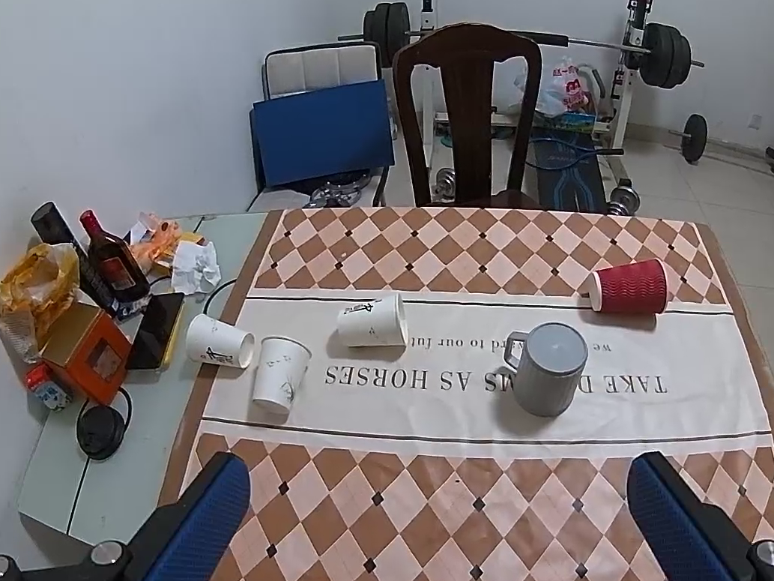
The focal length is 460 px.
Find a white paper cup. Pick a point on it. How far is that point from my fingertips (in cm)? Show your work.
Where the fingertips would meet: at (434, 440), depth ≈ 13.1 cm
White paper cup: at (284, 357), depth ≈ 55.4 cm
Forward = object depth - fingertip depth = 55.4 - 13.1 = 42.3 cm
Right of the fingertips ≈ -18.8 cm
Down from the fingertips ≈ 1.2 cm
Straight-line distance = √(forward² + right² + down²) = √(42.3² + (-18.8)² + 1.2²) = 46.3 cm
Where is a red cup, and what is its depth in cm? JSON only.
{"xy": [634, 287], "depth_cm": 60.6}
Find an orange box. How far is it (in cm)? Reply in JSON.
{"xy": [88, 351], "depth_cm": 52.0}
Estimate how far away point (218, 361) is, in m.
0.587
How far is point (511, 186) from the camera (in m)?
1.371
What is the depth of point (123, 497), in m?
0.482
